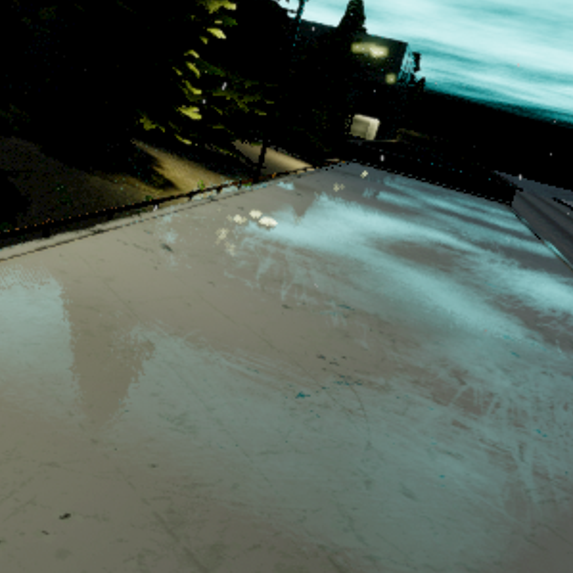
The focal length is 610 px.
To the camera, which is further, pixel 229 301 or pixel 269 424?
pixel 229 301

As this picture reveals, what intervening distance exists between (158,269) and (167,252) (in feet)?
0.79

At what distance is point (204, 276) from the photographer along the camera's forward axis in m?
2.23

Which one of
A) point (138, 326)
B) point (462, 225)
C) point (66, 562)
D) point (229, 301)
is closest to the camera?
point (66, 562)

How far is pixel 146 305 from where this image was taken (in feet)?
6.00

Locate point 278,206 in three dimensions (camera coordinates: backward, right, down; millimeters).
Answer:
(-4069, -61, -554)

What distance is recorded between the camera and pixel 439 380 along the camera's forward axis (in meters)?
1.94

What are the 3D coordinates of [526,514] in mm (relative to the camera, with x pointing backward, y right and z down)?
(-1379, 482, 452)

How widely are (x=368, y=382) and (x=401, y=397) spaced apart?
9 centimetres

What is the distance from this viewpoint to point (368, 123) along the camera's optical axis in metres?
69.4

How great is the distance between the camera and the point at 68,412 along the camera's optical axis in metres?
1.21

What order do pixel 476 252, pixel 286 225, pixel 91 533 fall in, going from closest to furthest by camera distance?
pixel 91 533 → pixel 286 225 → pixel 476 252

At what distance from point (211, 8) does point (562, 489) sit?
880 inches

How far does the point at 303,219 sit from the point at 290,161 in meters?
42.5

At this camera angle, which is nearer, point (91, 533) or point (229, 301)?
point (91, 533)

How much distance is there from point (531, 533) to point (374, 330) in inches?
37.8

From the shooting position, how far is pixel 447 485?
54.7 inches

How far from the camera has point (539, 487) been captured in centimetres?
150

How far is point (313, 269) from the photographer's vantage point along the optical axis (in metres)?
2.76

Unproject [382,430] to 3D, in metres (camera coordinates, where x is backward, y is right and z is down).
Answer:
(-1.54, 0.22, 0.33)

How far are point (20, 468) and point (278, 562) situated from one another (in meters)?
0.44

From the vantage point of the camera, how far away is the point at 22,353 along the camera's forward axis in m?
1.37

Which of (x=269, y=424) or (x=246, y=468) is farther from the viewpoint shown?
(x=269, y=424)
